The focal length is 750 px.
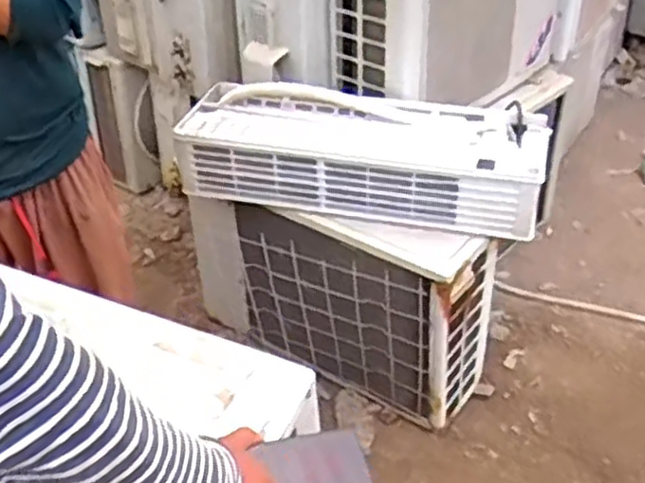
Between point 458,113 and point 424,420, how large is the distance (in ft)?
2.585

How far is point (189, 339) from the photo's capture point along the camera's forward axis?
0.958m

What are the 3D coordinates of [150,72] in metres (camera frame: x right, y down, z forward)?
(-0.573, -0.564, 2.520)

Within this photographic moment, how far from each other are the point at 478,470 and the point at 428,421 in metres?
0.185

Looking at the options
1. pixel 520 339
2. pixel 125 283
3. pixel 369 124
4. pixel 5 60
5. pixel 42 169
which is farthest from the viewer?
pixel 520 339

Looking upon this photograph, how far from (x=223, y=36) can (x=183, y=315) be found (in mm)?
861

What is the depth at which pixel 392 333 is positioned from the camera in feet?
5.848

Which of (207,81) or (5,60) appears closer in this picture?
(5,60)

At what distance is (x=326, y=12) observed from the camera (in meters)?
1.942

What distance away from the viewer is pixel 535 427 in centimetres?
195.2

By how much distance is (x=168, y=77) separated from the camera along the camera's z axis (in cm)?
237.7

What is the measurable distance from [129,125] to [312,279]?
1330 mm

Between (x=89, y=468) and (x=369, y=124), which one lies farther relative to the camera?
(x=369, y=124)

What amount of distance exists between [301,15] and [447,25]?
377mm

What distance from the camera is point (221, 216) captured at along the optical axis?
1928mm

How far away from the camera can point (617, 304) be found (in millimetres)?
2287

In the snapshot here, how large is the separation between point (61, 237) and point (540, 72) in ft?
5.078

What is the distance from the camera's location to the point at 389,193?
1698 mm

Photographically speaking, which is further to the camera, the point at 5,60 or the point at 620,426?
the point at 620,426

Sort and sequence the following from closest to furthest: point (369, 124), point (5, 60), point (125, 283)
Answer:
1. point (5, 60)
2. point (125, 283)
3. point (369, 124)

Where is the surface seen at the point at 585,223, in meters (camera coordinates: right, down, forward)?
(0.918, -0.061, 2.610)

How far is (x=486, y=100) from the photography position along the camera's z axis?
83.21 inches

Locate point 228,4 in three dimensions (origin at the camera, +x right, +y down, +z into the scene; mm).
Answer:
(-264, -664, 2111)
